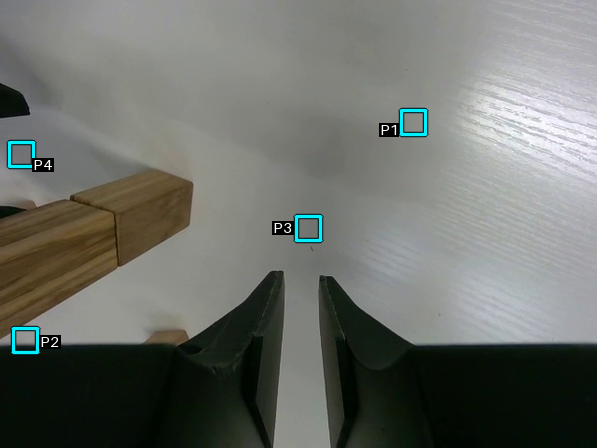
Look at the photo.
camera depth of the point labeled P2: 333mm
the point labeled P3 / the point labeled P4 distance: 210mm
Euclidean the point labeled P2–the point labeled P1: 379mm
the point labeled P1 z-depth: 168mm
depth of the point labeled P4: 251mm
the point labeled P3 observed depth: 204mm
